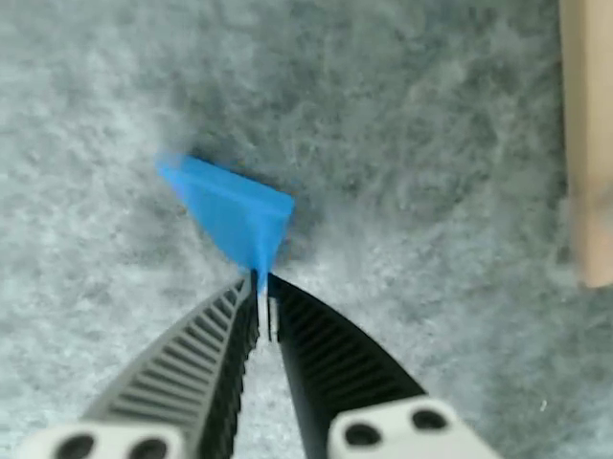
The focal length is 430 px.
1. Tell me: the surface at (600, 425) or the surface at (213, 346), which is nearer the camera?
The surface at (213, 346)
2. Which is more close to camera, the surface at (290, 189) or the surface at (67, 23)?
The surface at (67, 23)
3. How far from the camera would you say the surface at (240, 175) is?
12.6 cm
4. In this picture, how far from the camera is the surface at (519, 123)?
12.3 cm
